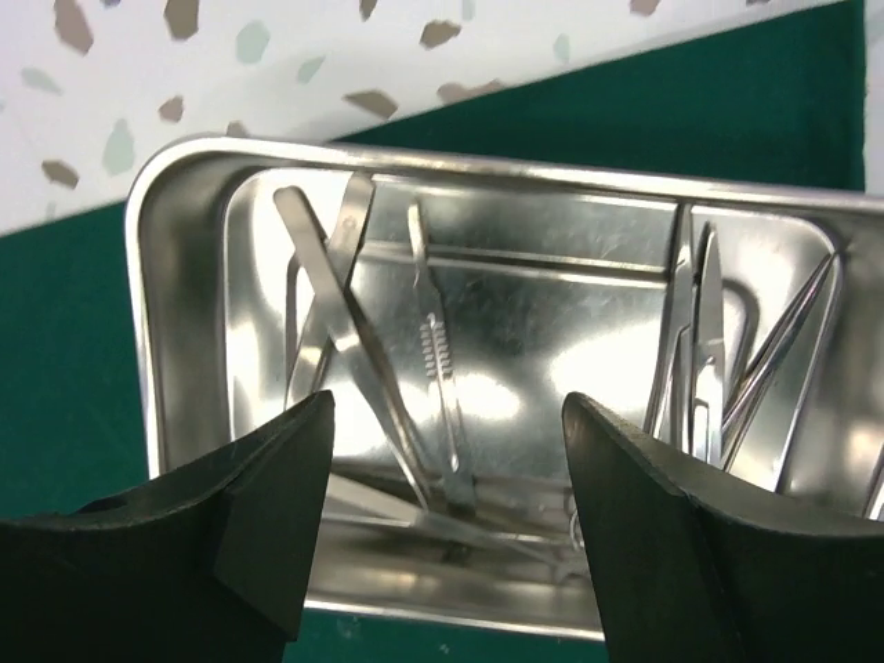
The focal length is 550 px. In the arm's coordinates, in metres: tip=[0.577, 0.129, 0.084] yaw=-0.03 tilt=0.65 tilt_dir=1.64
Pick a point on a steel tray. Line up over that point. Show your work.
Steel tray: pixel (547, 254)
Going straight down, the gripper lands at: (461, 351)
Error right in the image: about 0.032 m
Error up in the image: about 0.037 m
Image right, in the arm's axes = (cos(yaw), sin(yaw)) = (cos(-0.03), sin(-0.03)) = (1.000, -0.030)
Image up, in the arm's axes = (-sin(yaw), cos(yaw)) = (0.030, 1.000)
Move = error right * image right + error up * image up = 0.032 * (1.000, -0.030) + 0.037 * (0.030, 1.000) = (0.033, 0.036) m
Target = tip + move = (0.577, 0.129) + (0.033, 0.036) = (0.610, 0.165) m
Distance to move = sqrt(0.033^2 + 0.036^2) = 0.049 m
Lined up already (within 0.02 m)? 0.049 >= 0.02, so no
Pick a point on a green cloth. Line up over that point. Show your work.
Green cloth: pixel (760, 102)
Going straight down, the gripper lands at: (461, 351)
Error right in the image: about 0.098 m
Error up in the image: about 0.087 m
Image right, in the arm's axes = (cos(yaw), sin(yaw)) = (cos(-0.03), sin(-0.03)) = (1.000, -0.030)
Image up, in the arm's axes = (-sin(yaw), cos(yaw)) = (0.030, 1.000)
Move = error right * image right + error up * image up = 0.098 * (1.000, -0.030) + 0.087 * (0.030, 1.000) = (0.101, 0.084) m
Target = tip + move = (0.577, 0.129) + (0.101, 0.084) = (0.678, 0.213) m
Distance to move = sqrt(0.101^2 + 0.084^2) = 0.131 m
Lined up already (within 0.02 m)? 0.131 >= 0.02, so no
